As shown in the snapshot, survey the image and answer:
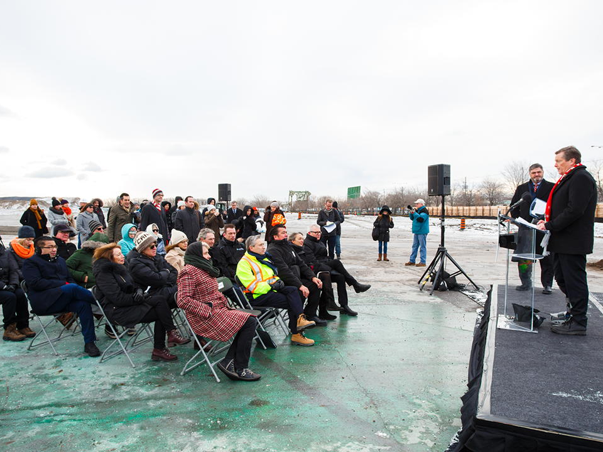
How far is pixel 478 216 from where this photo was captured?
5140cm

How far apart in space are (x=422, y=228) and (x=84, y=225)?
311 inches

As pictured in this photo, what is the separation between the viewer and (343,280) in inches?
225

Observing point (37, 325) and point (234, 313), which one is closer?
point (234, 313)

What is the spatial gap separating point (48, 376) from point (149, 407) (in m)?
1.30

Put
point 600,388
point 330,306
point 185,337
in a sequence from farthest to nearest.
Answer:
point 330,306 > point 185,337 > point 600,388

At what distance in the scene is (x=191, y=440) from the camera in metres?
2.56

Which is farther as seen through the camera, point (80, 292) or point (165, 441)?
point (80, 292)

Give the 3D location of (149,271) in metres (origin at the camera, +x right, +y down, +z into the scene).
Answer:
(-1.68, 0.51, 4.23)

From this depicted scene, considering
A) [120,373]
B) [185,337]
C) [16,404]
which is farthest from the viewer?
[185,337]

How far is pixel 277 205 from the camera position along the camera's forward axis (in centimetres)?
1033

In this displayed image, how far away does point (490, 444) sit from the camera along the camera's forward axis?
2.05 metres

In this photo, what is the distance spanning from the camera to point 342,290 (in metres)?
5.67

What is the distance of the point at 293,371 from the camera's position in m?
3.68

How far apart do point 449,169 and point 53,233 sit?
717 cm

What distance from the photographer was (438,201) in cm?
7665

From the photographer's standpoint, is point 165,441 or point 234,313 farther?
point 234,313

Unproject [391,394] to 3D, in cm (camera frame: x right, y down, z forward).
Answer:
(75, 142, 320)

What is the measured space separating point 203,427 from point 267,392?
26.6 inches

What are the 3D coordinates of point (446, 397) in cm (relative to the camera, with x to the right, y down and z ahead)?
(120, 142, 316)

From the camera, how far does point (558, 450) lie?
6.36 feet

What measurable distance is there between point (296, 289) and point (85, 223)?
19.5 feet

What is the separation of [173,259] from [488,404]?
4.46 metres
